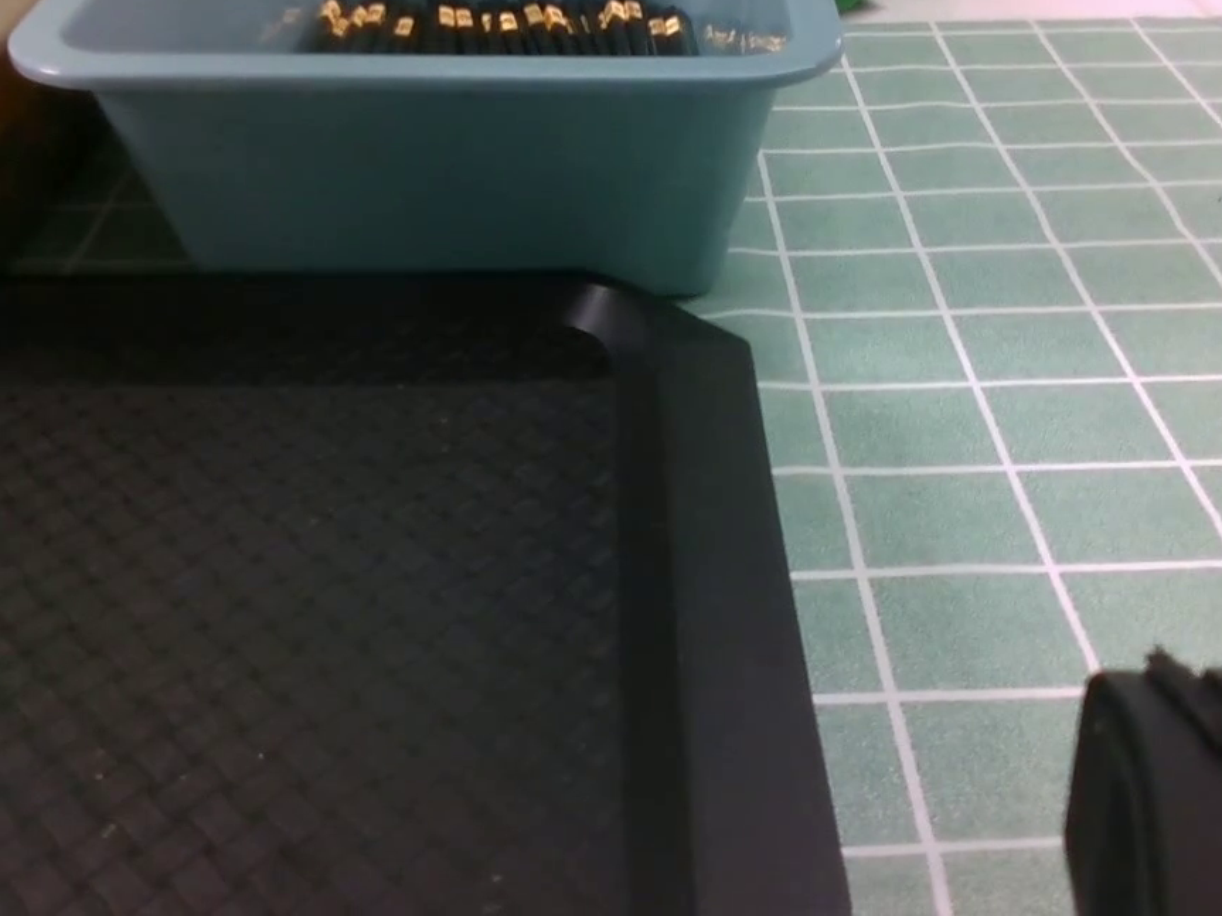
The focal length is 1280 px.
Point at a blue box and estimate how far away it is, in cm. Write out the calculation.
Pixel: (450, 179)
Edge pixels: (98, 97), (773, 97)
Apparent size = 773 - 98 = 675 px
Real size ~ 17.6 cm
Depth = focal length * real size / apparent size = 1280 * 17.6 / 675 = 33.4 cm
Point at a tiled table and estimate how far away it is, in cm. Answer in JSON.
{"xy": [1116, 394], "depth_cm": 36.2}
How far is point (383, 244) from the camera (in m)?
0.387
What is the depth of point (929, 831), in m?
0.250
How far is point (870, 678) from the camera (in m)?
0.280
